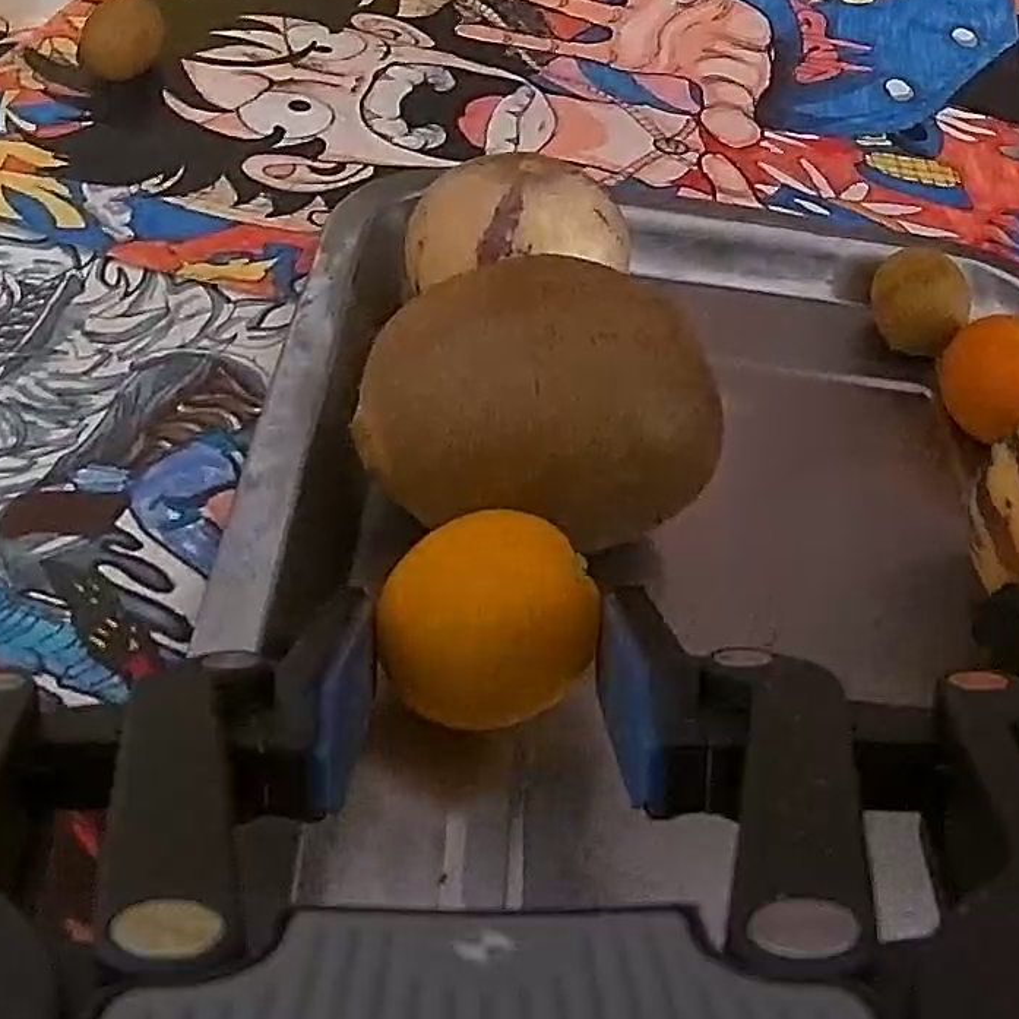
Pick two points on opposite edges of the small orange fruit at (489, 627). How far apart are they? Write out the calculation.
Real size ≈ 3.0 cm
Opposite edges: (438, 526), (534, 717)
Apparent size = √((534 - 438)² + (717 - 526)²) = 214 px
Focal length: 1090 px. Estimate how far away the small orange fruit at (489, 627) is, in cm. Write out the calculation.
Depth = focal length · real size / apparent size = 1090 · 3.0 / 214 = 15.3 cm
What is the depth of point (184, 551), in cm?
17.7
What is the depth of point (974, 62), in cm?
39.7
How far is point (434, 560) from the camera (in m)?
0.150
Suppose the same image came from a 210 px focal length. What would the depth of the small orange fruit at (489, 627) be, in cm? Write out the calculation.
Depth = focal length · real size / apparent size = 210 · 3.0 / 214 = 2.9 cm
